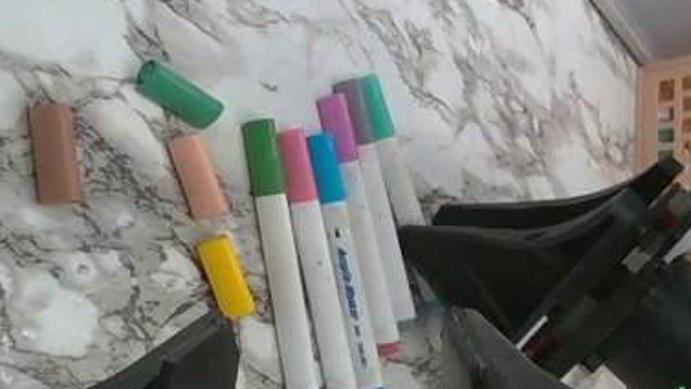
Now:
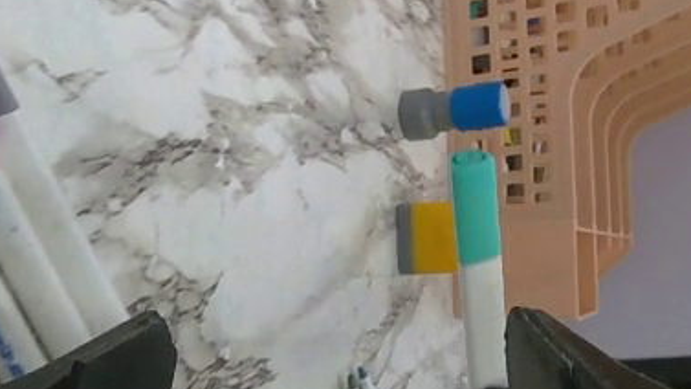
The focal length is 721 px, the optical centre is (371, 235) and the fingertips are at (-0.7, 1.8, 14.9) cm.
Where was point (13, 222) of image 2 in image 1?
[362, 203]
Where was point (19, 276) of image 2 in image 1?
[359, 236]
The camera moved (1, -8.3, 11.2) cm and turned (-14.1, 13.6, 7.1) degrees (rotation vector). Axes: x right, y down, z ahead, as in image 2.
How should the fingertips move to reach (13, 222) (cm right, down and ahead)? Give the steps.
In image 1: (362, 203)
Lens distortion: small
Corrected for the turn = (362, 203) rotated by (14.1, -13.6, -7.1) degrees = (166, 28)
Parallax in y = 28 - 222 = -194 px
Pixels from centre = 28 - 235 = -207 px
Depth = (focal length · move down - pixels from centre · move ahead) / parallax = (721 · (-8.3) - (-207) · 11.2) / (-194) = (-5984.3 - (-2318.4)) / (-194) = -3665.9 / (-194) = 18.9 cm
Right of the camera = (x - centre x) · depth / focal length = (13 - 371) · 18.9 / 721 = -9.4 cm
Down from the camera = (y - centre y) · depth / focal length = (222 - 235) · 18.9 / 721 = -0.3 cm
Offset = (right, down, depth) - fingertips = (-9.4, -0.3, 18.9) - (-0.7, 1.8, 14.9) = (-8.7, -2.1, 4.0) cm
Would the fingertips close on that exact spot? no
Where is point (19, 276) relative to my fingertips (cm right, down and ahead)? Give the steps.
In image 1: (359, 236)
Lens distortion: small
Corrected for the turn = (359, 236) rotated by (14.1, -13.6, -7.1) degrees = (169, 64)
Parallax in y = 64 - 276 = -212 px
Pixels from centre = 64 - 235 = -171 px
Depth = (focal length · move down - pixels from centre · move ahead) / parallax = (721 · (-8.3) - (-171) · 11.2) / (-212) = (-5984.3 - (-1915.2)) / (-212) = -4069.1 / (-212) = 19.2 cm
Right of the camera = (x - centre x) · depth / focal length = (19 - 371) · 19.2 / 721 = -9.4 cm
Down from the camera = (y - centre y) · depth / focal length = (276 - 235) · 19.2 / 721 = 1.1 cm
Offset = (right, down, depth) - fingertips = (-9.4, 1.1, 19.2) - (-0.7, 1.8, 14.9) = (-8.7, -0.7, 4.3) cm
Would the fingertips close on that exact spot? no
